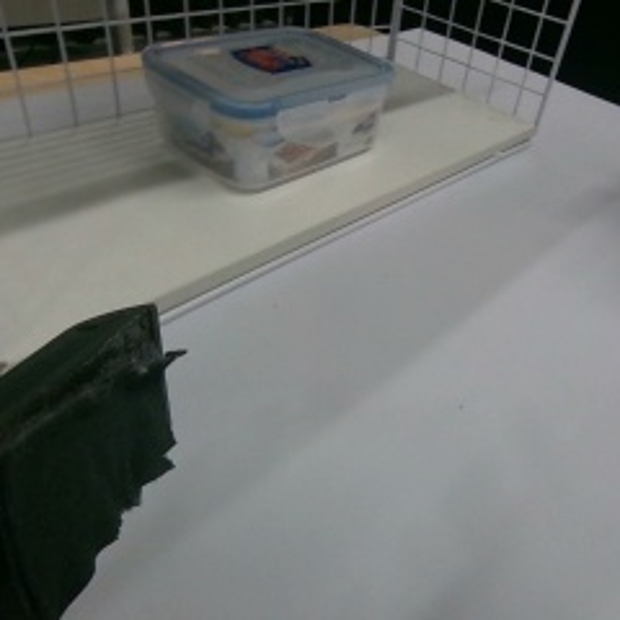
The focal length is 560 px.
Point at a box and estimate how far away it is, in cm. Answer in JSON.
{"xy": [269, 96], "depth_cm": 26.8}
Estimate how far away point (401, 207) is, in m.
0.34
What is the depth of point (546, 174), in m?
0.41
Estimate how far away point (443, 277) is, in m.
0.29
